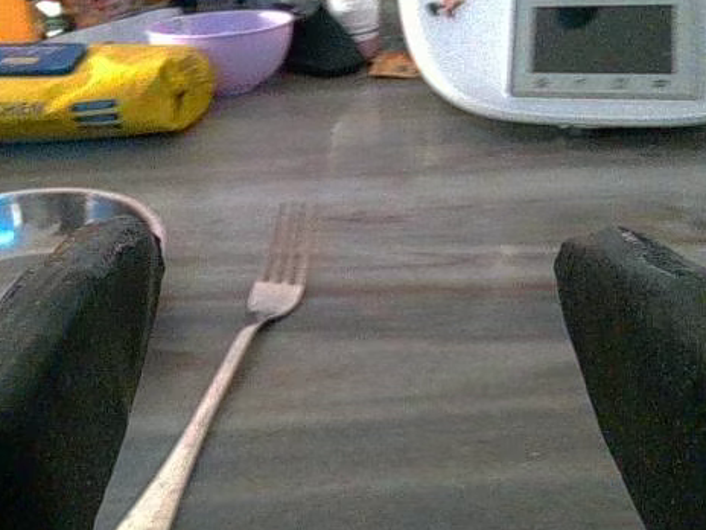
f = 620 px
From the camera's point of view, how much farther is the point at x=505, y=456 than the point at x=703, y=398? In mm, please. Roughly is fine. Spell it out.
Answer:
One hundred thirty-two millimetres
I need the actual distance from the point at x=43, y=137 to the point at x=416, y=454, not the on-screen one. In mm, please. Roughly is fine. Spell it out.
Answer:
Three hundred eighty-seven millimetres
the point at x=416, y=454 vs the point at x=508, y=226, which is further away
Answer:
The point at x=508, y=226
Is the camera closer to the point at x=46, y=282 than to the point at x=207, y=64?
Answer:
Yep
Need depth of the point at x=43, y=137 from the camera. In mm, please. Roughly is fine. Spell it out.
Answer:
Four hundred forty-five millimetres
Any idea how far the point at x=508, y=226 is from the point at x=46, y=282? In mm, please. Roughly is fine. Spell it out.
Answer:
Two hundred eighty-nine millimetres
